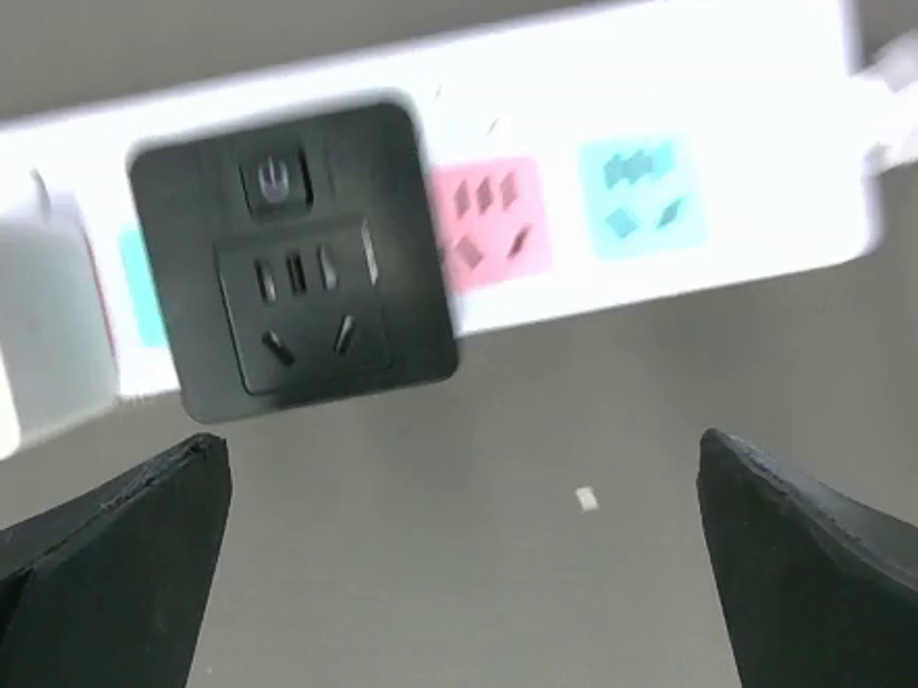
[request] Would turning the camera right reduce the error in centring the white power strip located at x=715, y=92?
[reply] yes
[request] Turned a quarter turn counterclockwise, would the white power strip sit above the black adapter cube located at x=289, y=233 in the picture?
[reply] yes
